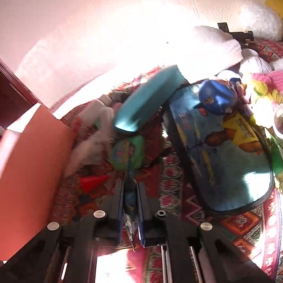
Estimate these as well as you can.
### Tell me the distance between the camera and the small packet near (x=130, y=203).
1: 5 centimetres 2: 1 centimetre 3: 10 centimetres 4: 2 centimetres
3

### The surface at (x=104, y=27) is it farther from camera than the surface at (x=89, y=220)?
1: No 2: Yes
2

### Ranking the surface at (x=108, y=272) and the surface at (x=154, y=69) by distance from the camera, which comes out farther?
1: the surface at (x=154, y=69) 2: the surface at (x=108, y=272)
1

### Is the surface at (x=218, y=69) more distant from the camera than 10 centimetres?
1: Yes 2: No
1

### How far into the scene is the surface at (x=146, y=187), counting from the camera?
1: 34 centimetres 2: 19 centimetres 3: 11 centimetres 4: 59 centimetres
2

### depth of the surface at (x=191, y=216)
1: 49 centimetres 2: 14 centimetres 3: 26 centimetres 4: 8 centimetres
2

